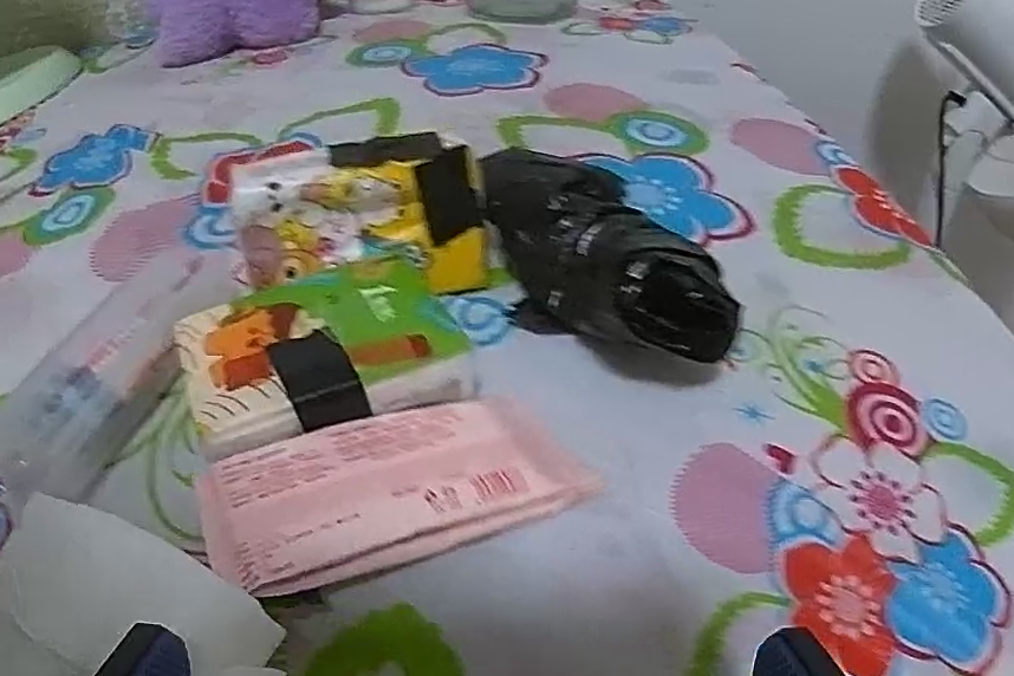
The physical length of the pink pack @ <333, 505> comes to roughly nine centimetres.
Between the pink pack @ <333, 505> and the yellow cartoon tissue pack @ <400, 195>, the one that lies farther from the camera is the yellow cartoon tissue pack.
